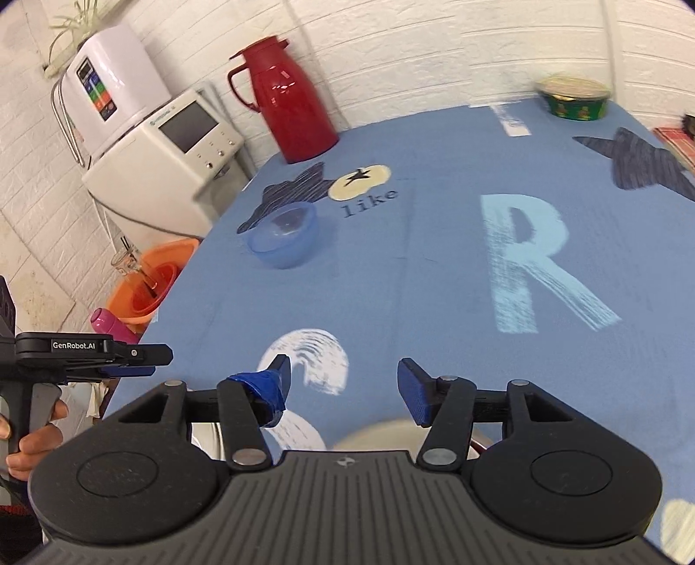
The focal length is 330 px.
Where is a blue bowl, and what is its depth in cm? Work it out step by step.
Position in the image: (278, 232)
Edge pixels: (257, 256), (317, 217)
Span in pixels = sqrt((317 - 257)^2 + (256 - 217)^2) = 72 px
Physical span ≈ 9.0 cm
Depth = focal length * physical span / span in pixels = 330 * 9.0 / 72 = 41.2 cm
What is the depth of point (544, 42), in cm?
43.9
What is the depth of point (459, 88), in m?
0.591
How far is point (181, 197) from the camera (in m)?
0.701
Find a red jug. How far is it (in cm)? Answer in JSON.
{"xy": [290, 107], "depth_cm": 61.2}
